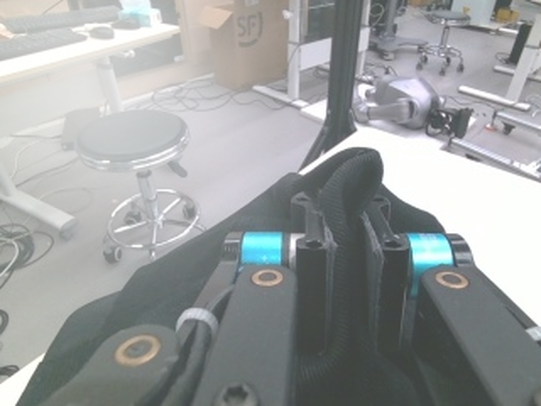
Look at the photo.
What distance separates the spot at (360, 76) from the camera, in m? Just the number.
2.73
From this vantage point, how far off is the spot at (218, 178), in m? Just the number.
1.78
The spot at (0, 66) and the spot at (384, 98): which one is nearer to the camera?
spot at (0, 66)
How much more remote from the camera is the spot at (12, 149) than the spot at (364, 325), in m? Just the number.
1.93
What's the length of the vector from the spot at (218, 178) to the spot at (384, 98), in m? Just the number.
1.10
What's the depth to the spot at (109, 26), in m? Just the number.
1.49
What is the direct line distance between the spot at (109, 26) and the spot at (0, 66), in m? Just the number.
0.49
